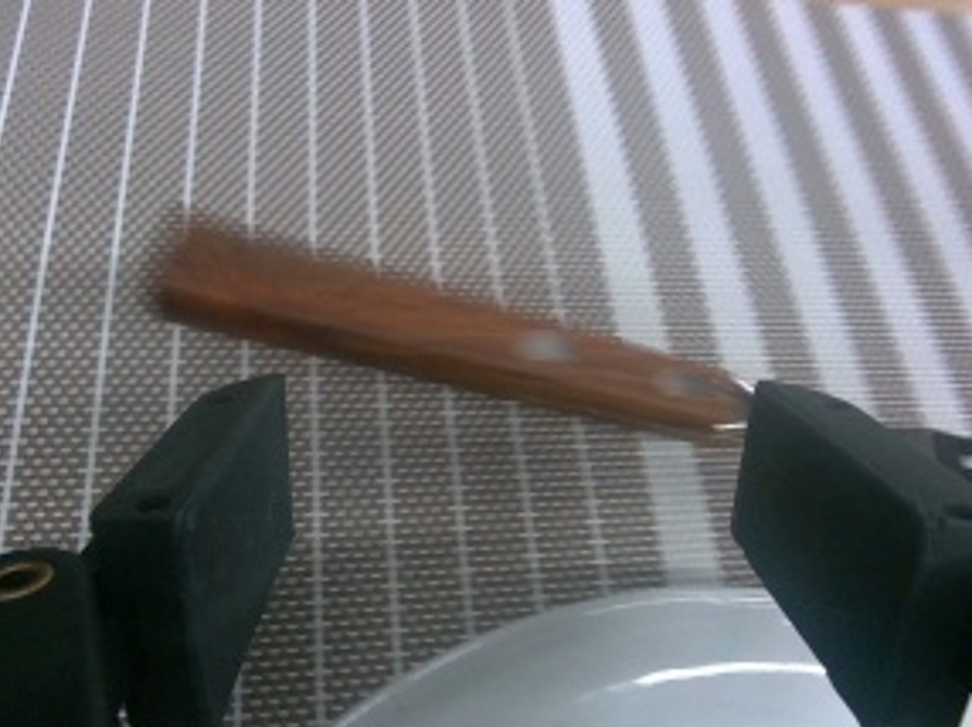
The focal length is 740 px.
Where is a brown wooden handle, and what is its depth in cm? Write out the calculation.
Location: (443, 341)
Endpoints: (440, 381), (462, 295)
Size in pixels = √((462 − 440)² + (381 − 295)²) = 89 px
Actual size ≈ 1.7 cm
Distance = focal length × actual size / size in pixels = 740 × 1.7 / 89 = 14.1 cm
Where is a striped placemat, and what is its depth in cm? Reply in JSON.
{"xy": [239, 168], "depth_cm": 15.9}
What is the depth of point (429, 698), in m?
0.107
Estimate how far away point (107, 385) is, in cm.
13.5
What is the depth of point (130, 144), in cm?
15.8
